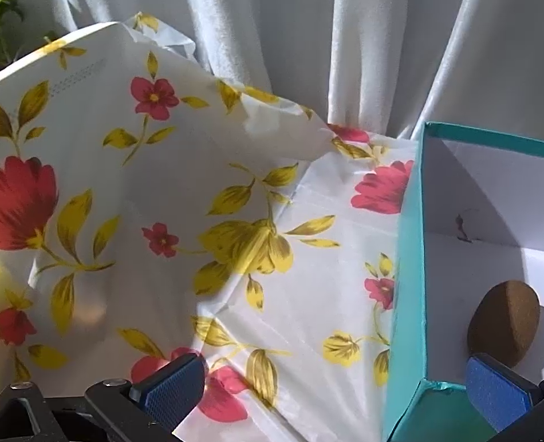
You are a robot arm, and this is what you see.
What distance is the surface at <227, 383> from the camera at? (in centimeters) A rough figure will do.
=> About 26 centimeters.
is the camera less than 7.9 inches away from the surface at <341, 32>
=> No.
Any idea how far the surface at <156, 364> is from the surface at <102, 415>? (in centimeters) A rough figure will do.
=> About 21 centimeters.
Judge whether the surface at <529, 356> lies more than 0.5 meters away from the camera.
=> No.
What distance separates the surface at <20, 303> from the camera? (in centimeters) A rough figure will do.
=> About 26 centimeters.
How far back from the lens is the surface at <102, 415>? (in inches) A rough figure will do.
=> About 3 inches.
